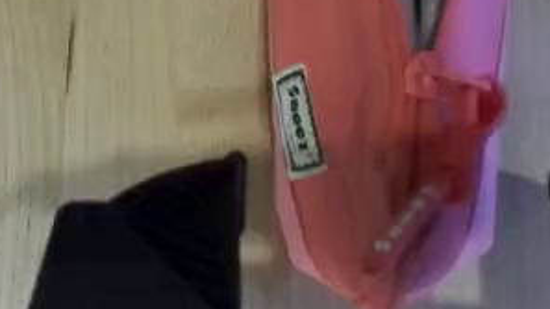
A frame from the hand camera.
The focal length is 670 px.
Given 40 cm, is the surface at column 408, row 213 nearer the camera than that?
Yes.
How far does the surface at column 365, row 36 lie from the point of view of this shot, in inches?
7.9 in.
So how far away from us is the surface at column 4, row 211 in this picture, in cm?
26.5 cm.
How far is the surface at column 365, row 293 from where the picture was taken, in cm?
21.6 cm.
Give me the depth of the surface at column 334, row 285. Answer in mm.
231 mm.
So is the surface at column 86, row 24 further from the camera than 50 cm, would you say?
No.
